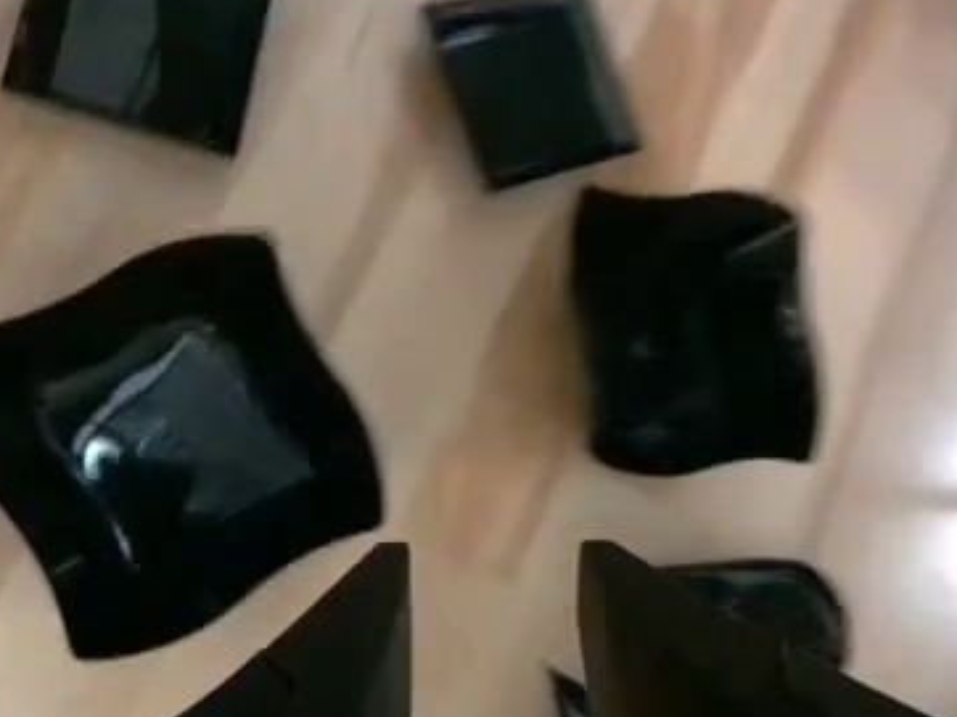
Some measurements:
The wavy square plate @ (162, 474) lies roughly 12.9cm from the fingertips.
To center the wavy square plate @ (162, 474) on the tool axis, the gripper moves 7.8cm left and 2.5cm down.
